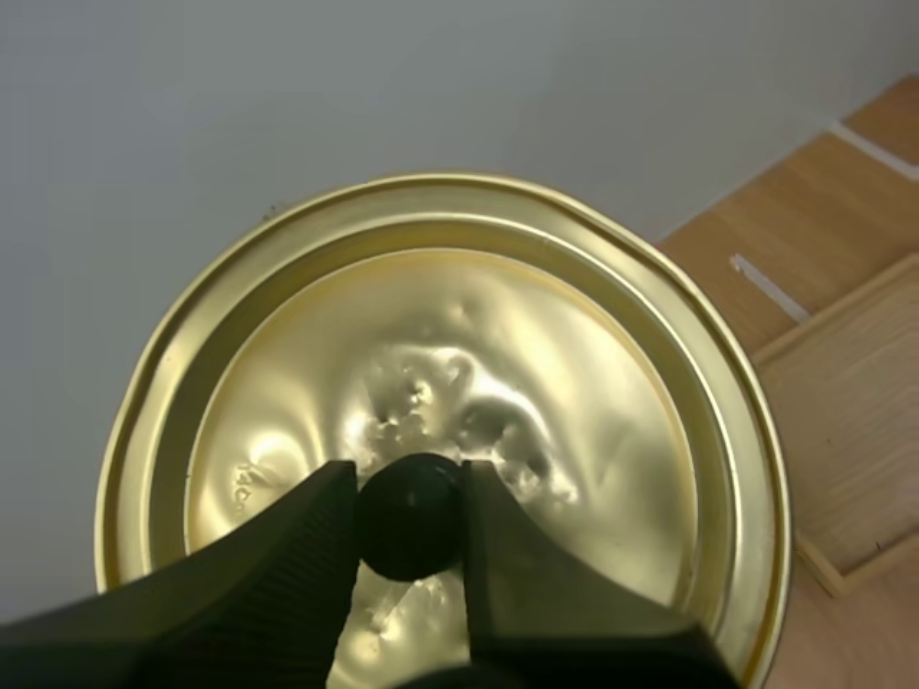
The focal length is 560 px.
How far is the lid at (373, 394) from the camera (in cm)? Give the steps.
Real size ≈ 15.7 cm
Edges: (142, 360), (778, 454)
Size in the image = √((778 - 142)² + (454 - 360)²) = 643 px
Depth = focal length × real size / size in the image = 560 × 15.7 / 643 = 13.7 cm
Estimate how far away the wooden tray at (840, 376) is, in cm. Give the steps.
Real size ≈ 21.3 cm
Edges: (836, 303), (836, 594)
Size in the image = 594 - 303 = 291 px
Depth = focal length × real size / size in the image = 560 × 21.3 / 291 = 41.0 cm
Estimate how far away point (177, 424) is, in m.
0.146
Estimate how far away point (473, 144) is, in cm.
34.9
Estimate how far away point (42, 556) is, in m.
0.441
